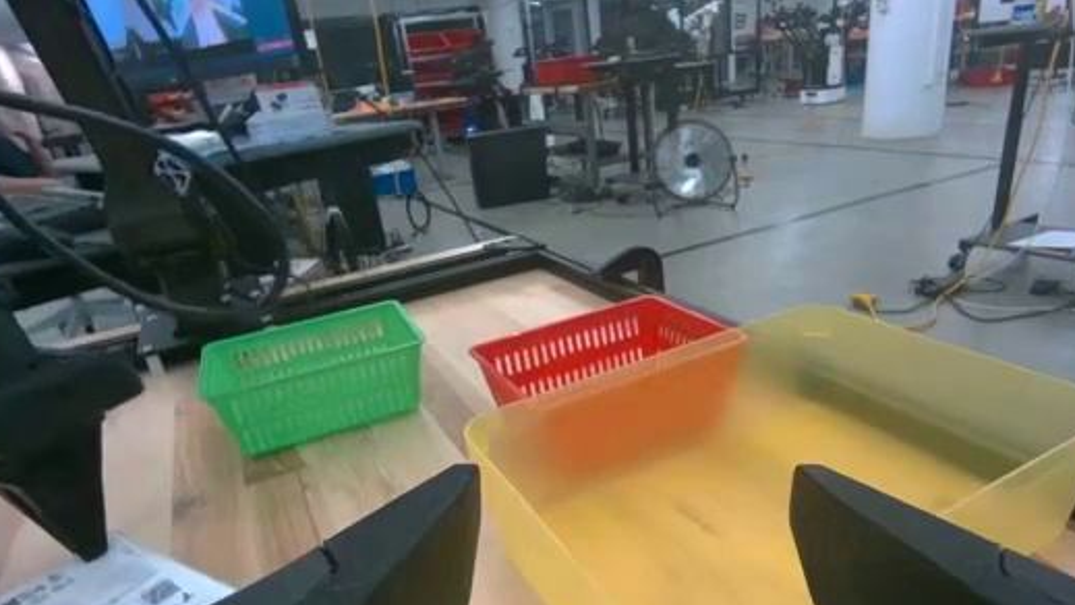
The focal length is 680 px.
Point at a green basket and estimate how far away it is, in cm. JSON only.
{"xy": [303, 380], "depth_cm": 46.0}
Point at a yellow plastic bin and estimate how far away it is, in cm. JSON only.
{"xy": [647, 541], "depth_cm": 34.7}
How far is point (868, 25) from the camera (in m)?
4.60
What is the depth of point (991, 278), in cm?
292.7
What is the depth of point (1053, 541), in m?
0.32
